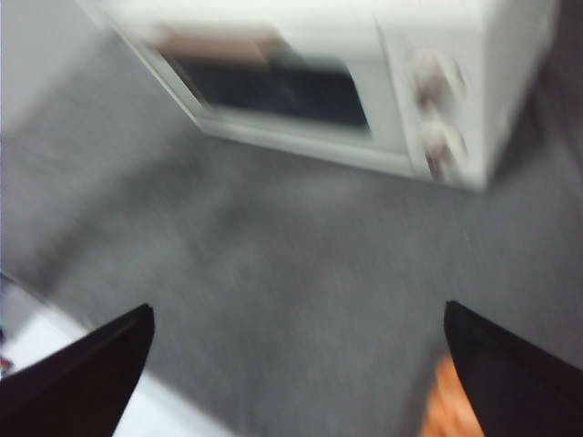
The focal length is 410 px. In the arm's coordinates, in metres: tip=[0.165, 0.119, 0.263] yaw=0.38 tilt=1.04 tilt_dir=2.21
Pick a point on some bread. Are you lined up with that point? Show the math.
Bread: at (451, 410)
Where the gripper would land if it went straight down: (427, 433)
Offset right in the picture ~ 0.021 m
Offset up in the picture ~ 0.012 m
Picture right, in the arm's axes = (cos(yaw), sin(yaw)) = (cos(0.38), sin(0.38)) = (0.929, 0.371)
Picture up, in the arm's axes = (-sin(yaw), cos(yaw)) = (-0.371, 0.929)
Move = offset right * picture right + offset up * picture up = 0.021 * (0.929, 0.371) + 0.012 * (-0.371, 0.929) = (0.015, 0.019) m
New position = tip + move = (0.165, 0.119) + (0.015, 0.019) = (0.180, 0.138) m
Distance to move = sqrt(0.015**2 + 0.019**2) = 0.024 m
Lined up (within 0.02 m)? 0.024 >= 0.02, so no
